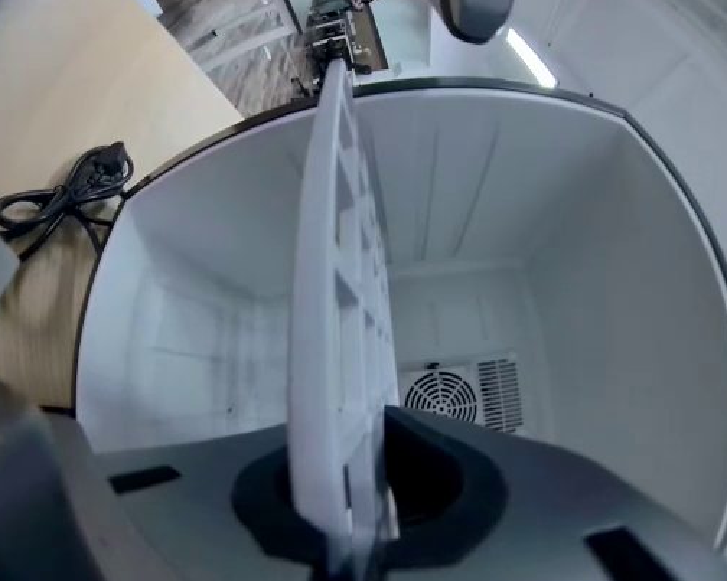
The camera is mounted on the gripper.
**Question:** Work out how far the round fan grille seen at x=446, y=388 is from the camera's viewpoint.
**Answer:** About 21.3 cm.

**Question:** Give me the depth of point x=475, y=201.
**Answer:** About 16.0 cm.

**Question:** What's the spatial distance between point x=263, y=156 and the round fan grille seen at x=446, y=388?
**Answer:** About 26.1 cm.

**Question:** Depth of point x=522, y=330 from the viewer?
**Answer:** About 22.3 cm.

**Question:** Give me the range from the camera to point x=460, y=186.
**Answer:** About 14.7 cm.

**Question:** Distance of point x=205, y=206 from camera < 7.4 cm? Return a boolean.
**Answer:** False

